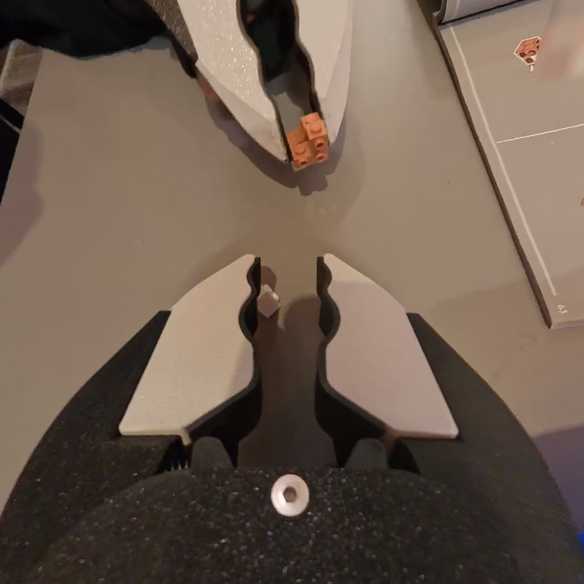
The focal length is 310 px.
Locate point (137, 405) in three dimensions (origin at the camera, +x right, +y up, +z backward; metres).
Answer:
(-0.033, -0.024, -0.067)

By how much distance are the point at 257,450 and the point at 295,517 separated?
10.4 centimetres

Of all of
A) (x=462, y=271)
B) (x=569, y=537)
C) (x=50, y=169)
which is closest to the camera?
(x=569, y=537)

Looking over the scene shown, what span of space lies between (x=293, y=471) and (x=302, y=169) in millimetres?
164

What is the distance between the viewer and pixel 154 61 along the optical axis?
0.775ft

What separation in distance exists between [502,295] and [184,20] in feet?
0.595

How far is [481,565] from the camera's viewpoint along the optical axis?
45 mm

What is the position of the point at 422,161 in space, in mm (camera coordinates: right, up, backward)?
(71, 71, -167)

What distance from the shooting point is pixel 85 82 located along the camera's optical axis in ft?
0.813

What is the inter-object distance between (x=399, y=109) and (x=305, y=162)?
84mm

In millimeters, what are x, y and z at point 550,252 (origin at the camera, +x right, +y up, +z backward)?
(115, 18, -139)

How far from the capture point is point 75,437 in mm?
61

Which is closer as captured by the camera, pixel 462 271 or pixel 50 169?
pixel 462 271

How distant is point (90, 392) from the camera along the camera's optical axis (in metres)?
0.070

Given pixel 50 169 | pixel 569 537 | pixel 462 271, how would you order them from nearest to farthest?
pixel 569 537 < pixel 462 271 < pixel 50 169

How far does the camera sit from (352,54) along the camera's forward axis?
19.8 cm

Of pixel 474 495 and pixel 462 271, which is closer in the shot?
pixel 474 495

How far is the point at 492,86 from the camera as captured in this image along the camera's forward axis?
167mm

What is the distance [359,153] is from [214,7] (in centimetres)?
9.6

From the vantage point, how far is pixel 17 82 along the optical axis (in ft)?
5.489

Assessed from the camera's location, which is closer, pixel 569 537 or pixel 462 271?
pixel 569 537

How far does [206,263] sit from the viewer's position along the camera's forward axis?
177mm

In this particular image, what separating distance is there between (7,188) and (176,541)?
292 millimetres
